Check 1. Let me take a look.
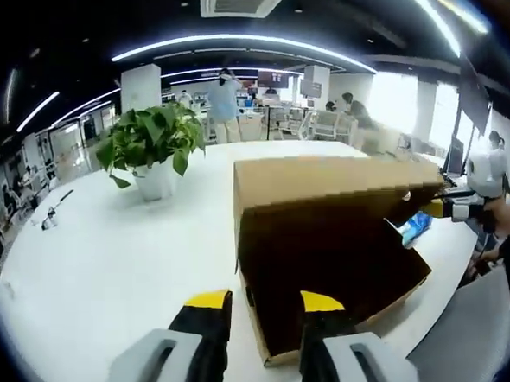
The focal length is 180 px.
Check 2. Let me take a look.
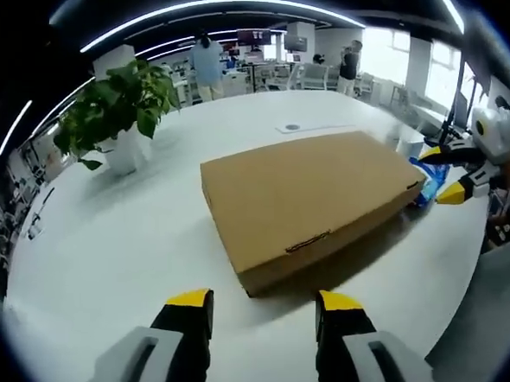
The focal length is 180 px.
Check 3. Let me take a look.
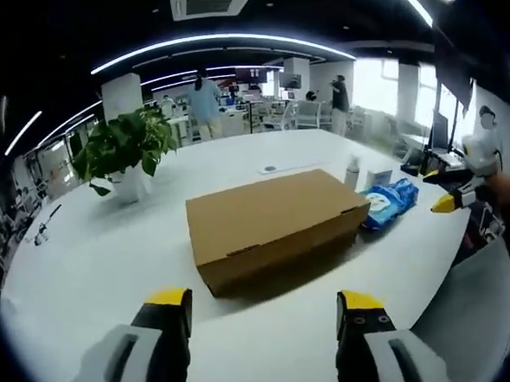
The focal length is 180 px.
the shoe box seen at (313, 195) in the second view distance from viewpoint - 6.9 inches
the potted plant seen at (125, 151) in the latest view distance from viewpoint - 15.8 inches
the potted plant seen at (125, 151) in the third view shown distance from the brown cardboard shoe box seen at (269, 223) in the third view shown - 17.2 inches
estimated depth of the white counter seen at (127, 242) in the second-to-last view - 10.0 inches
